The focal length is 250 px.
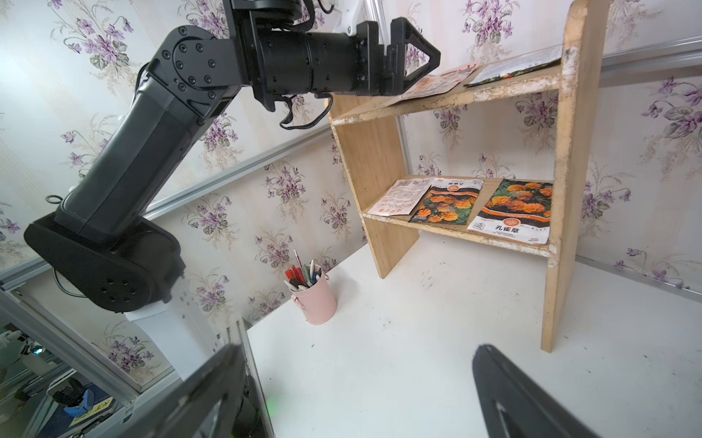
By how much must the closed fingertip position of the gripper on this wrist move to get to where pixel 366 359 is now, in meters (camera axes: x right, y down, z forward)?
(0.028, 0.235, 0.434)

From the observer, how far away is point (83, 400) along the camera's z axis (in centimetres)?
64.5

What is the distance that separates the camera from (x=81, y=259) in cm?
25.9

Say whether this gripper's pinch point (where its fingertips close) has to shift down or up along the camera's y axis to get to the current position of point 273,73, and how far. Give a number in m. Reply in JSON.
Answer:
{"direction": "up", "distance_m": 0.186}

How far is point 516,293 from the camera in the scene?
0.545 meters

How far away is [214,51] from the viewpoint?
227 millimetres

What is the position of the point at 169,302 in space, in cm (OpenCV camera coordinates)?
(-24.3, 10.5, 32.4)

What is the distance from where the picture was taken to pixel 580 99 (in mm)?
263

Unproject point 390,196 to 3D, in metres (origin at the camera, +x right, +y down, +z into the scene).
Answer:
(0.093, -0.049, 0.616)

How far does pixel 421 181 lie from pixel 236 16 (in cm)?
49.7

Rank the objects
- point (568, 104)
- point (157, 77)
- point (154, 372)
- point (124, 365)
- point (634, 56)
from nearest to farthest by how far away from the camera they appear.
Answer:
point (157, 77) < point (568, 104) < point (634, 56) < point (124, 365) < point (154, 372)

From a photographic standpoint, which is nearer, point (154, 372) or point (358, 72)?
point (358, 72)

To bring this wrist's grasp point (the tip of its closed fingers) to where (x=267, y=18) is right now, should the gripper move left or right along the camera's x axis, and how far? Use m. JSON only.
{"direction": "left", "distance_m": 0.084}

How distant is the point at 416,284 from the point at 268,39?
583mm

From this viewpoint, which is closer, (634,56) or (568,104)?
(568,104)

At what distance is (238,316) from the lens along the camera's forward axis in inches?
29.90

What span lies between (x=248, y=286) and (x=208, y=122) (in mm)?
598

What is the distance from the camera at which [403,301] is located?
620 mm

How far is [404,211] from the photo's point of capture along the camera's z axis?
531mm

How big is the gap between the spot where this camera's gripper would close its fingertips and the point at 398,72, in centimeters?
27.6

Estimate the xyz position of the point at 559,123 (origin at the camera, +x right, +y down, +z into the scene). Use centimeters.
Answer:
(22.2, -9.4, 26.5)

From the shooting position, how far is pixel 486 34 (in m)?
0.561

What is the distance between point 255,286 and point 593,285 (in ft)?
2.773

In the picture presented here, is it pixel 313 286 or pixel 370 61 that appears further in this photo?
pixel 313 286

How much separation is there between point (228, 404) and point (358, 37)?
0.321m

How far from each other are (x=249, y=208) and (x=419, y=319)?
0.529 metres

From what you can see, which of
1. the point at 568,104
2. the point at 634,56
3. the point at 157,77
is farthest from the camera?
the point at 634,56
